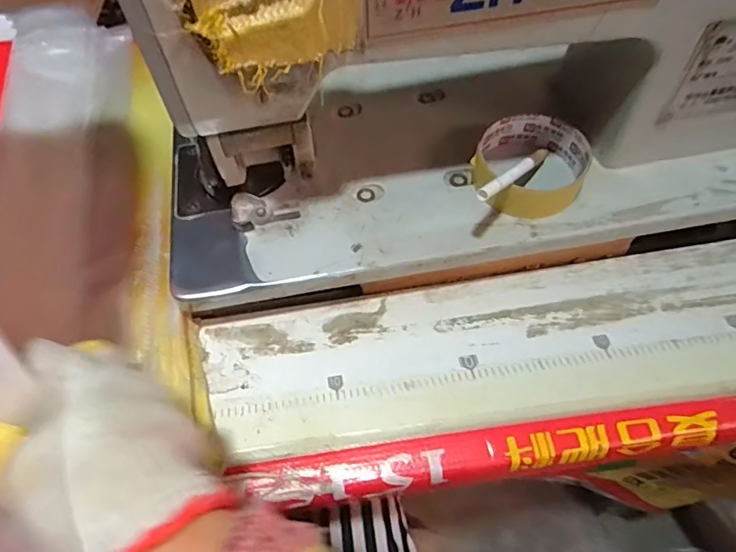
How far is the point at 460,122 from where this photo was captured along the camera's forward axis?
0.442 meters

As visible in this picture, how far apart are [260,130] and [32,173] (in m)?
0.250

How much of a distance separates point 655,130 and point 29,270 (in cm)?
49.1

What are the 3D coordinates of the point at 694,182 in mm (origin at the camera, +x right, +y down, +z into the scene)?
(246, -71, 399)

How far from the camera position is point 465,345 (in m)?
0.390

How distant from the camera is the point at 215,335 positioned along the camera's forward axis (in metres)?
0.392

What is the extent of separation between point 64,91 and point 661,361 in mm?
574

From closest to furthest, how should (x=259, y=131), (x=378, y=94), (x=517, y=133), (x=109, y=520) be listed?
(x=109, y=520), (x=259, y=131), (x=517, y=133), (x=378, y=94)

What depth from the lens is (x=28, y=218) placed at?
40.4 cm

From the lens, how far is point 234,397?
365 mm

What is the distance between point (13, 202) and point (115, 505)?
34.6 cm

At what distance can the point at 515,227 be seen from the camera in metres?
0.379

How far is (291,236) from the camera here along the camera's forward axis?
38.0 centimetres

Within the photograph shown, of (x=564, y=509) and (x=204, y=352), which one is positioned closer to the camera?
(x=204, y=352)

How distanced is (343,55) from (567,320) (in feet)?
0.847

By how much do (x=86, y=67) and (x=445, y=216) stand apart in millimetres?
418

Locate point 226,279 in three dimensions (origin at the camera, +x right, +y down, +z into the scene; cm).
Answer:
(-10.4, 0.3, 36.1)

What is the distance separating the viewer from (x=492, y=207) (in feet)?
1.268

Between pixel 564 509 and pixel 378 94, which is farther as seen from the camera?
pixel 564 509

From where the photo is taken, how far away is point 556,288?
16.36 inches

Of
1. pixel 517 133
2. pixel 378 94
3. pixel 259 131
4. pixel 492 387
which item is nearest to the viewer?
pixel 259 131

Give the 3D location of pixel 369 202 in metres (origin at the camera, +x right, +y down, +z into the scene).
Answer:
(0.001, -0.058, 0.396)
